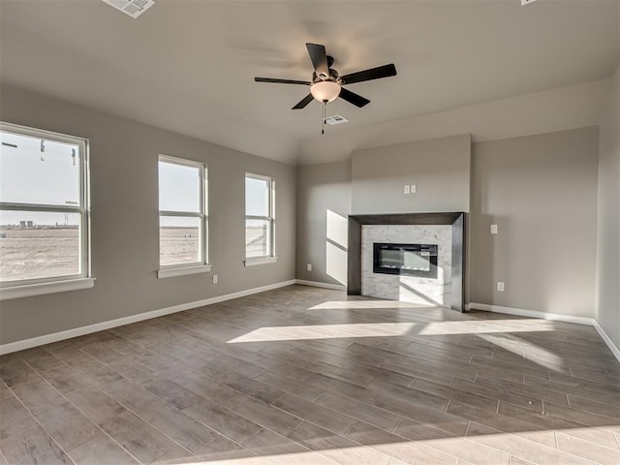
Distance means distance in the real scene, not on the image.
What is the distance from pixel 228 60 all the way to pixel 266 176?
9.83 ft

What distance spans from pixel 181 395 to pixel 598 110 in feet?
17.8

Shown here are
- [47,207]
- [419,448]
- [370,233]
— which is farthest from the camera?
[370,233]

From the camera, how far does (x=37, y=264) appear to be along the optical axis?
322cm

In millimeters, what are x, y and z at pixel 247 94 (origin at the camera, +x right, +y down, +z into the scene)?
(-789, -1743, 3844)

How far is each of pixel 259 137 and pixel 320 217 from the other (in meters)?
2.03

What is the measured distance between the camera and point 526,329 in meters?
3.72

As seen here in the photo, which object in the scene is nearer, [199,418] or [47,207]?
[199,418]

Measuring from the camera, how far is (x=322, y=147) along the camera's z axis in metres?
5.98

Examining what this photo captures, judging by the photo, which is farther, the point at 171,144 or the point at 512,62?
the point at 171,144

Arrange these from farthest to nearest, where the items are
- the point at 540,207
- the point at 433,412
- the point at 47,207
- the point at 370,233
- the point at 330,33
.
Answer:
1. the point at 370,233
2. the point at 540,207
3. the point at 47,207
4. the point at 330,33
5. the point at 433,412

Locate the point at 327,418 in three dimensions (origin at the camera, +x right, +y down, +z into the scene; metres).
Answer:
(0.12, 1.22, 2.00)

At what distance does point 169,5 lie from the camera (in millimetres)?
2299

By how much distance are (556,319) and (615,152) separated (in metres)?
2.25

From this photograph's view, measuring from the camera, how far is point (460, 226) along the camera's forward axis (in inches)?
178

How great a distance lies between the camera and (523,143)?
4.30 meters

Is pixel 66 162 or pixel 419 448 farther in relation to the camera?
pixel 66 162

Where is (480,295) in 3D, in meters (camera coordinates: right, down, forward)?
(2.60, 0.97, 4.66)

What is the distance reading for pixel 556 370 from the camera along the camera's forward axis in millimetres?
2662

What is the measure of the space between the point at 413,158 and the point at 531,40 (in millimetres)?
2422

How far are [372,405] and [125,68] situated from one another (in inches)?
155

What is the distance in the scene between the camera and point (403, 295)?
17.0 ft

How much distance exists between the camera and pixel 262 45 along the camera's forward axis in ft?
9.14
